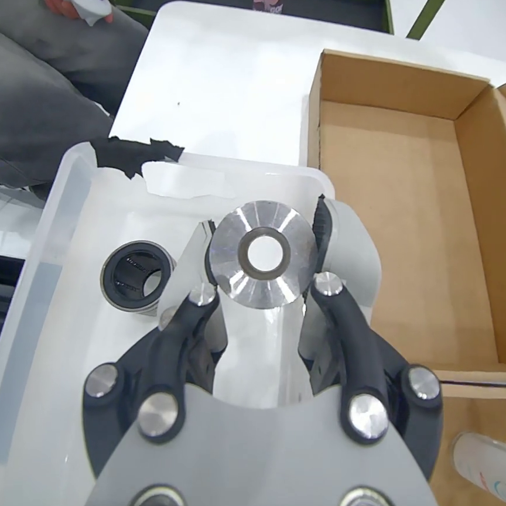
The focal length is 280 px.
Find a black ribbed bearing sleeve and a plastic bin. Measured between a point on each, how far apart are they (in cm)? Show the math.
Black ribbed bearing sleeve: pixel (137, 275), depth ≈ 23.8 cm
Plastic bin: pixel (57, 187), depth ≈ 18.6 cm
Difference in the image plane ≈ 7.5 cm
Depth difference = 23.8 − 18.6 = 5.2 cm
Total distance = √(difference in the image plane² + depth difference²) = √(7.5² + 5.2²) = 9.1 cm
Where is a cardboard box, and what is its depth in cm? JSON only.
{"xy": [407, 230], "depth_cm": 30.4}
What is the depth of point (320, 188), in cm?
21.0
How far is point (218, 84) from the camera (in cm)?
35.6
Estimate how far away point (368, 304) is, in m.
0.099
